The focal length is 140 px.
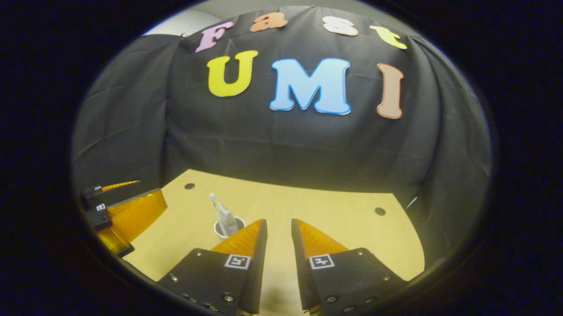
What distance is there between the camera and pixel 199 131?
2.335 ft

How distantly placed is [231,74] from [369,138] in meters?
0.70

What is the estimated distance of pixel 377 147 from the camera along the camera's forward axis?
0.48 meters

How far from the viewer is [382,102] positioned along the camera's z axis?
15.08 inches

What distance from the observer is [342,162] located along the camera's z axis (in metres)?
0.55

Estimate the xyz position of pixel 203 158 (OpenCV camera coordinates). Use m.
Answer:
(-0.448, -0.091, 0.790)

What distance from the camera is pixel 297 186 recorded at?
0.67 m

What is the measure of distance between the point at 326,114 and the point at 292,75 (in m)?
0.23

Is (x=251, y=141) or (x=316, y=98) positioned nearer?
(x=316, y=98)

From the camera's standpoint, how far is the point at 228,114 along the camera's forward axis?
2.031 feet

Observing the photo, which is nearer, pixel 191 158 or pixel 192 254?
pixel 192 254

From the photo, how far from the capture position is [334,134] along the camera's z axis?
0.51 metres

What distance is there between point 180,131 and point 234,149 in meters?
0.46

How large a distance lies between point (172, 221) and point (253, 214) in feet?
0.93

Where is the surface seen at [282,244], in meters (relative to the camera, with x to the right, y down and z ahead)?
(0.011, 0.230, 0.355)

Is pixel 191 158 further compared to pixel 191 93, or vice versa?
pixel 191 158

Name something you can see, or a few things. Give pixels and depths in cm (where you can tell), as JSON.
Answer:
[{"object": "desktop", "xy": [334, 215], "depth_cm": 46.0}, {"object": "cup", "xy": [228, 228]}]

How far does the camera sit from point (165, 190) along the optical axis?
0.49 metres
